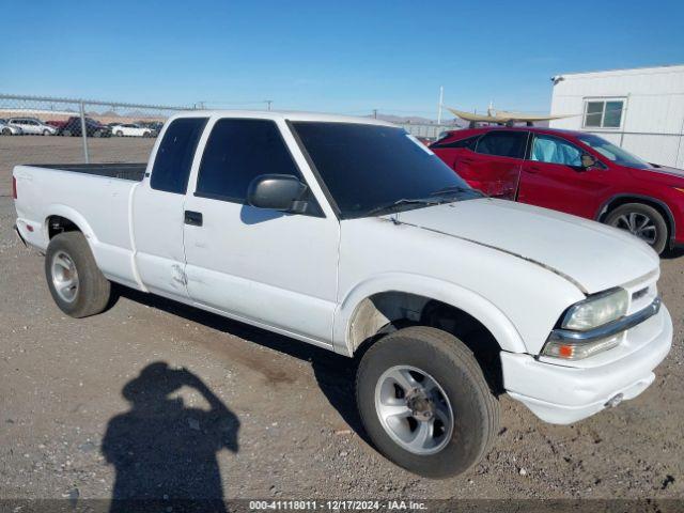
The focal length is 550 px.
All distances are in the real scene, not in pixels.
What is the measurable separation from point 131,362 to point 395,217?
8.01 ft

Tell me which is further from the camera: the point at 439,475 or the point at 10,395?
the point at 10,395

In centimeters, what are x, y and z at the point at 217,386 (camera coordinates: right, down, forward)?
(-88, 92, 390)

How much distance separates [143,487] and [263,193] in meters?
1.67

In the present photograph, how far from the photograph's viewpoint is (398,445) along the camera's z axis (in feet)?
9.91

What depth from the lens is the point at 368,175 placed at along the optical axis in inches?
140

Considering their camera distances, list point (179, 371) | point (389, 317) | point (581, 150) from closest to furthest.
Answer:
point (389, 317) < point (179, 371) < point (581, 150)

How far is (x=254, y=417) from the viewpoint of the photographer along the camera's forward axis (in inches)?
139

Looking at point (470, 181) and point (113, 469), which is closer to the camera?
point (113, 469)

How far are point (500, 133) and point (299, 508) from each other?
696cm

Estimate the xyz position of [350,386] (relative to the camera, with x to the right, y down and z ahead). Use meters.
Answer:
(0.06, 0.94, 4.00)

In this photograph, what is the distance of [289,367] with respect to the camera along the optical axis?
426cm

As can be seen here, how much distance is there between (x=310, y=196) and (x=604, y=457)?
7.56 ft

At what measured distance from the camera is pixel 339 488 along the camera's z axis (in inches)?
114

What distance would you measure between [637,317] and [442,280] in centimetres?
105

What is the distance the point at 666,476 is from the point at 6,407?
157 inches

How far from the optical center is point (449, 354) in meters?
2.74

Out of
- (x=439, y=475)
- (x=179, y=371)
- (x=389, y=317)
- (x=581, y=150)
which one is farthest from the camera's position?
(x=581, y=150)

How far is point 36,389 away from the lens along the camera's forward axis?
3803 mm

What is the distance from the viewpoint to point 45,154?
17.1 metres

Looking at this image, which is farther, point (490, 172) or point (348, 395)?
point (490, 172)

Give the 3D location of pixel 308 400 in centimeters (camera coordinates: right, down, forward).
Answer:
(-23, 99, 377)

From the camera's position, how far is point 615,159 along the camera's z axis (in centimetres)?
762
